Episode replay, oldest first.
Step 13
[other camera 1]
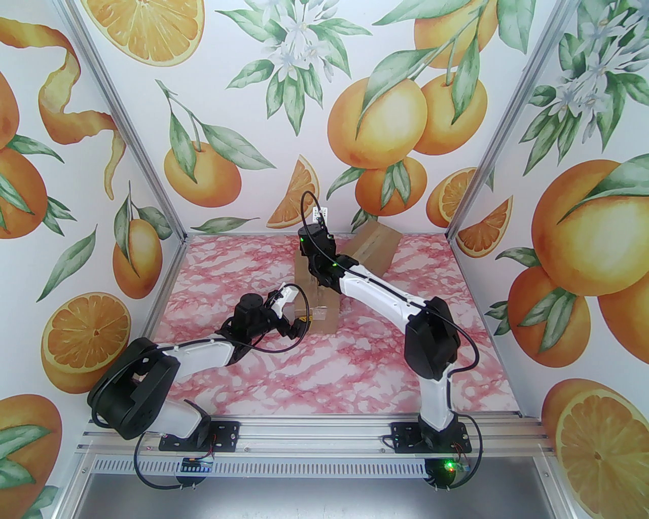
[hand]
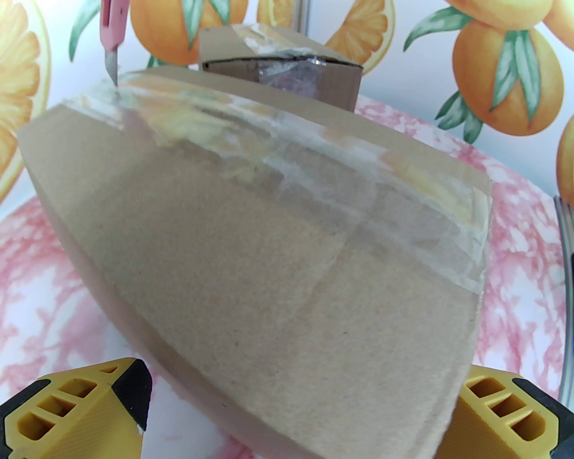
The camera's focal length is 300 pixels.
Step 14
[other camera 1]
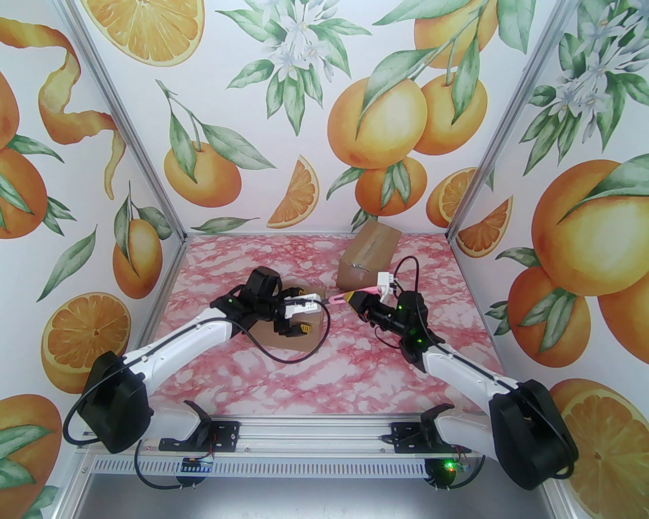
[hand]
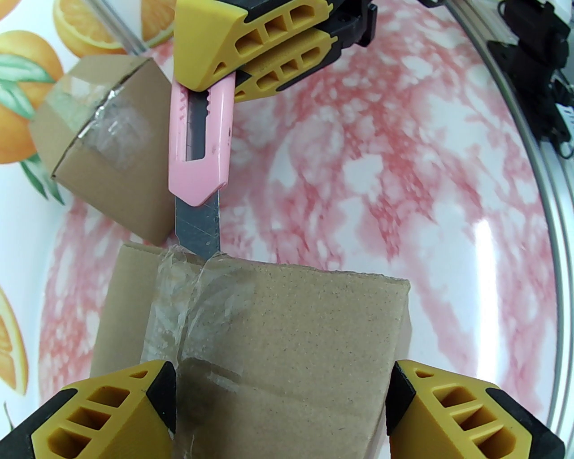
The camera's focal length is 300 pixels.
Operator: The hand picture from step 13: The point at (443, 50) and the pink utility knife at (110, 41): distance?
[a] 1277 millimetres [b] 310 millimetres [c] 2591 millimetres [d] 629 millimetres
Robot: d
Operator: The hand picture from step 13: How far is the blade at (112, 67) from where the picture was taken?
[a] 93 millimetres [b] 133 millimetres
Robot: b
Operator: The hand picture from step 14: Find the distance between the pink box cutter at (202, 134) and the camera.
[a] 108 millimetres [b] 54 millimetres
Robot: a
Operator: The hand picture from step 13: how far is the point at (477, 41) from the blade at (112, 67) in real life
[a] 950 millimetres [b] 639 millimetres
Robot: b
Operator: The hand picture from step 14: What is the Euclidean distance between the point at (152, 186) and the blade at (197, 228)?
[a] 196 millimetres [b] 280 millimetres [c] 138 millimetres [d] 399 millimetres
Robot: a
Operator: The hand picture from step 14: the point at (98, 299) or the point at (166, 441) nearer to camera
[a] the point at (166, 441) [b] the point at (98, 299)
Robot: a
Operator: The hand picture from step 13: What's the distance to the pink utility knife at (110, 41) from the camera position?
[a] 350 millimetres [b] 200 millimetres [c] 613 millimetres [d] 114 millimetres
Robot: d
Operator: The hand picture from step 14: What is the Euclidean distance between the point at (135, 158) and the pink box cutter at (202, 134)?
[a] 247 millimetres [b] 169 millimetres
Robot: b
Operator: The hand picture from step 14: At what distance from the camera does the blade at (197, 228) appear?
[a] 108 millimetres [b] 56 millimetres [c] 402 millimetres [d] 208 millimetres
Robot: a
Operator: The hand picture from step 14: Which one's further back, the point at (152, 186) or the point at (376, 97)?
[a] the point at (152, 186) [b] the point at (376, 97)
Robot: b
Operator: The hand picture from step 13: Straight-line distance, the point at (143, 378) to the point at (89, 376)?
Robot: 22 millimetres
